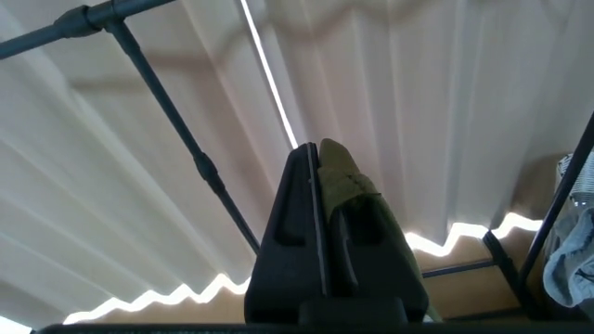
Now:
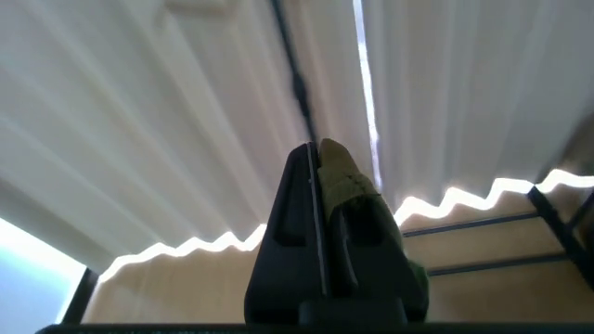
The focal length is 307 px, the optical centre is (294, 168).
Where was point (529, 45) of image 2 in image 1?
[453, 107]
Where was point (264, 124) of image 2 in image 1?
[201, 184]
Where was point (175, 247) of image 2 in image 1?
[130, 301]
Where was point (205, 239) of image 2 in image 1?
[161, 292]
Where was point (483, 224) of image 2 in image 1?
[439, 274]
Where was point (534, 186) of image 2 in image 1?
[489, 232]
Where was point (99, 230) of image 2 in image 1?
[45, 289]
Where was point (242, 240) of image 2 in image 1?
[198, 293]
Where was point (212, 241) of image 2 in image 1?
[167, 294]
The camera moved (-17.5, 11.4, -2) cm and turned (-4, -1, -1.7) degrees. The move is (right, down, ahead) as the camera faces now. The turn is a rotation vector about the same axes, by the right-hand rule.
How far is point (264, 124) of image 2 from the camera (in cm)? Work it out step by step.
In image 1: (201, 184)
Lens distortion: small
Corrected for the turn = (201, 184) rotated by (4, 1, 1.7) degrees = (207, 160)
Shift in x = 207 - 264 = -57 px
Pixels from centre = 207 - 294 = -87 px
Depth = (focal length * move right - pixels from centre * move ahead) / shift = (307 * (-17.5) - (-87) * (-2)) / (-57) = (-5372.5 - 174) / (-57) = -5546.5 / (-57) = 97.3 cm
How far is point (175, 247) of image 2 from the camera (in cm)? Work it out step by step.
In image 1: (130, 301)
Lens distortion: small
Corrected for the turn = (130, 301) rotated by (4, 1, 1.7) degrees = (138, 271)
Shift in x = 138 - 175 = -37 px
Pixels from centre = 138 - 294 = -156 px
Depth = (focal length * move right - pixels from centre * move ahead) / shift = (307 * (-17.5) - (-156) * (-2)) / (-37) = (-5372.5 - 312) / (-37) = -5684.5 / (-37) = 153.6 cm
